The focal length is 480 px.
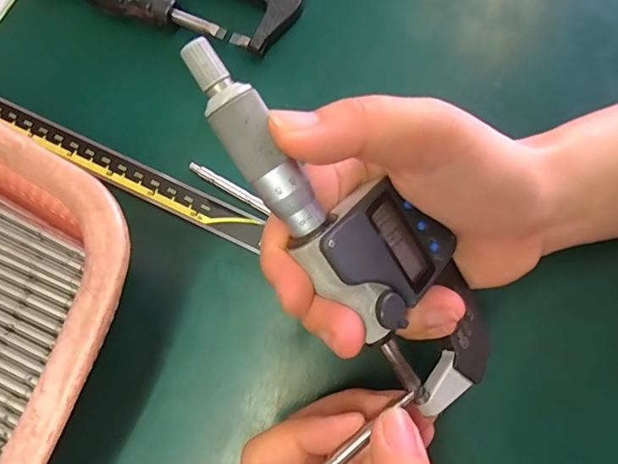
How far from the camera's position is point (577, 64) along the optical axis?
26.4 centimetres

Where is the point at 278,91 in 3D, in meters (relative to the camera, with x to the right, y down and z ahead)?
(-0.018, -0.081, 0.279)

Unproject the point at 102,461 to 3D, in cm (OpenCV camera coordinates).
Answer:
(-9.7, 10.8, 22.8)

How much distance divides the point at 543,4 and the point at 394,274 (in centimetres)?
20.6

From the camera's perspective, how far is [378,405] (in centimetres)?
18.1

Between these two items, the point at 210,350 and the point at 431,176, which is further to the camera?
the point at 210,350

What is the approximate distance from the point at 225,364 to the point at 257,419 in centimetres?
3.0

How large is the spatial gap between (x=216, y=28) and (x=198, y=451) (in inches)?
8.56

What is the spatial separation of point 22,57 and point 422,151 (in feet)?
0.813

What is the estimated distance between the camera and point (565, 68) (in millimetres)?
265

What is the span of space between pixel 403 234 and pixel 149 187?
0.142 m

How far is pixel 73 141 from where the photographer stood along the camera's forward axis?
25.8 cm

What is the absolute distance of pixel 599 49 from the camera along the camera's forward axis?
0.865 ft

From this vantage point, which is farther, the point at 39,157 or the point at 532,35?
the point at 532,35

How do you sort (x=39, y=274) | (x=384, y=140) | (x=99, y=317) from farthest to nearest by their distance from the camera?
(x=39, y=274) > (x=99, y=317) > (x=384, y=140)

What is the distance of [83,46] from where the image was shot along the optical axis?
0.278m

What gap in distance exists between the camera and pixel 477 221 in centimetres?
16.5

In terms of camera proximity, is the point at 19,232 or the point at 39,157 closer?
the point at 39,157

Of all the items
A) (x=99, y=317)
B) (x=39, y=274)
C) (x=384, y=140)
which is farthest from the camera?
(x=39, y=274)

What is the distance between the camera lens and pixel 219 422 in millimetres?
231

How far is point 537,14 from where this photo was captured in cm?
27.2

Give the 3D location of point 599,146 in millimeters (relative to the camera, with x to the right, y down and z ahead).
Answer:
(105, -31, 176)

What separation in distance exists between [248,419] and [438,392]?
0.308 feet
